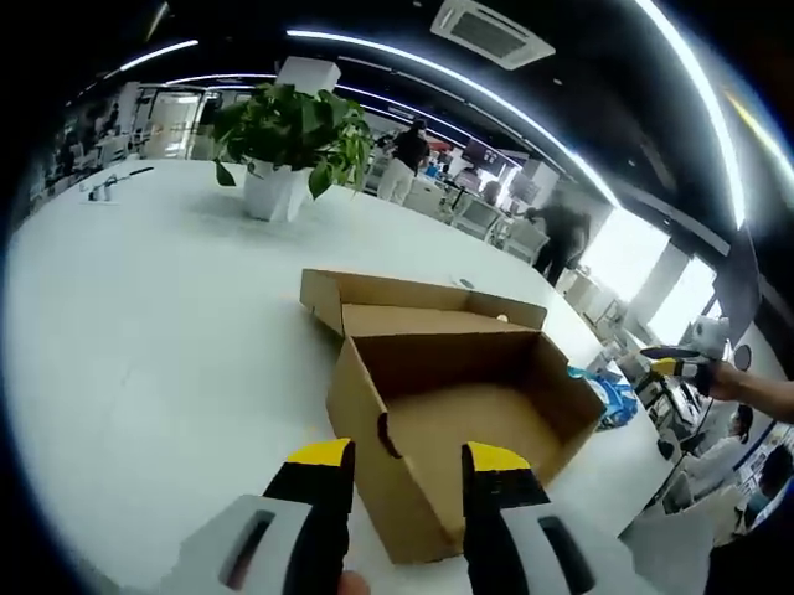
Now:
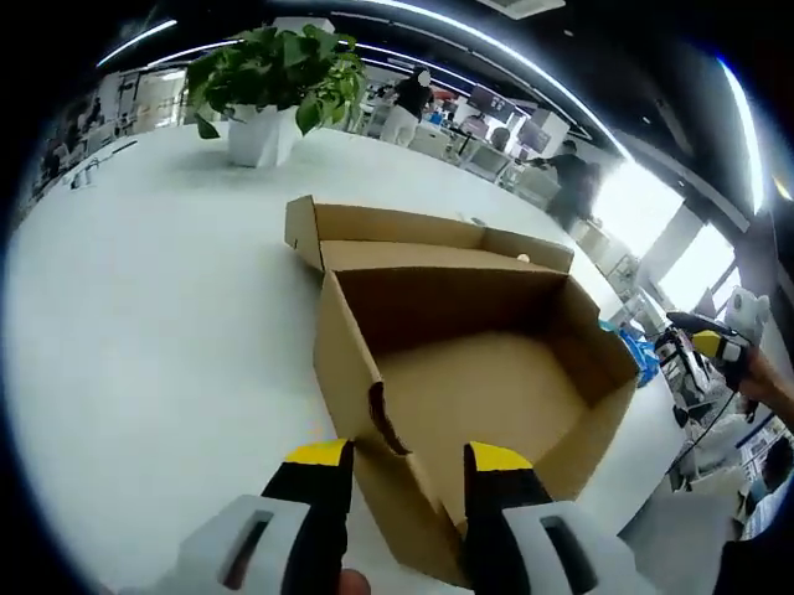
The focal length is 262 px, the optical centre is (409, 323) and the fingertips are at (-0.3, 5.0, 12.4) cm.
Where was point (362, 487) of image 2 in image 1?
[363, 497]
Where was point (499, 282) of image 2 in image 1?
[482, 341]
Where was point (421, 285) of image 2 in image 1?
[414, 346]
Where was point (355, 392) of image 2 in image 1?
[365, 423]
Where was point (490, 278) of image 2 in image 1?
[474, 339]
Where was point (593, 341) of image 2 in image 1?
[563, 387]
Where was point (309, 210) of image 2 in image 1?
[332, 287]
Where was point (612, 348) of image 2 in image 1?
[580, 391]
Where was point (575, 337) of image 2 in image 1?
[547, 385]
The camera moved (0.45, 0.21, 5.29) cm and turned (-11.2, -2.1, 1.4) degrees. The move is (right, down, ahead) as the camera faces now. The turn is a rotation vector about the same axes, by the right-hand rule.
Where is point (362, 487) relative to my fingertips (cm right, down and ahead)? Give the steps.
Match in image 1: (363, 497)
Lens distortion: too large to triangulate
Estimated depth ~ 12.9 cm
Right of the camera ~ -2.7 cm
Down from the camera ~ 9.6 cm
From the fingertips = (right, down, depth) - fingertips = (-2.7, 9.6, 12.9) - (-0.3, 5.0, 12.4) = (-2.4, 4.6, 0.5) cm
Would the fingertips close on that exact spot? no
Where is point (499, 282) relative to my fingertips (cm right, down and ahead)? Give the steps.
Match in image 1: (482, 341)
Lens distortion: too large to triangulate
Estimated depth ~ 22.4 cm
Right of the camera ~ 8.1 cm
Down from the camera ~ -3.7 cm
From the fingertips = (right, down, depth) - fingertips = (8.1, -3.7, 22.4) - (-0.3, 5.0, 12.4) = (8.4, -8.7, 10.0) cm
Would the fingertips close on that exact spot? no
